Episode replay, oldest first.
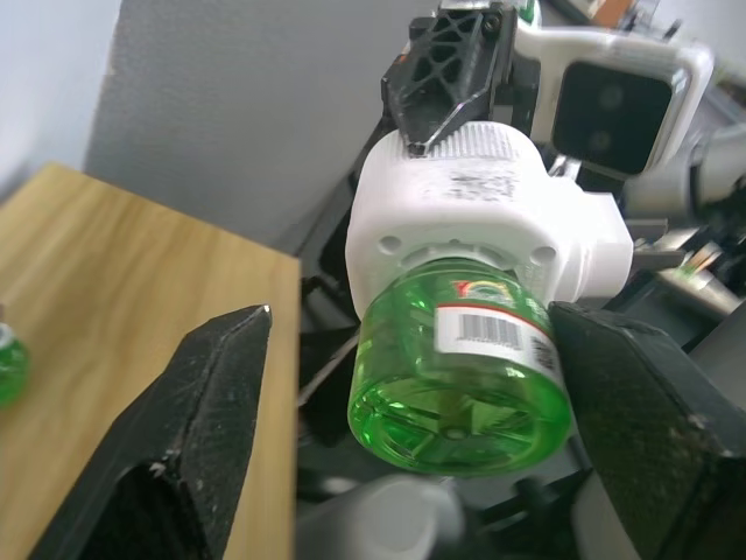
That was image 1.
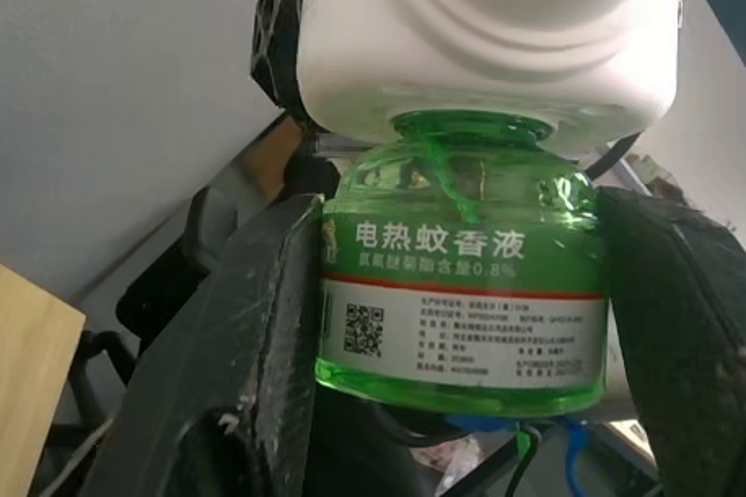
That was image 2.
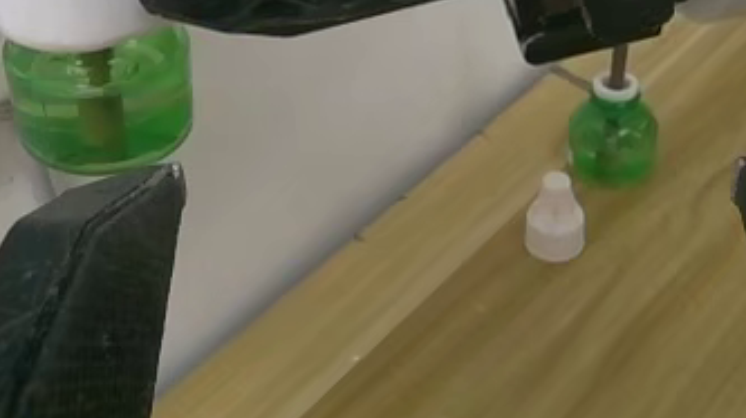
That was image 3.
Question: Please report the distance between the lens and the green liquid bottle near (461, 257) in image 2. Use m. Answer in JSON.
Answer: {"value_m": 0.083}

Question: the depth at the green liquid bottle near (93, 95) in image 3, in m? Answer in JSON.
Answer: {"value_m": 0.206}

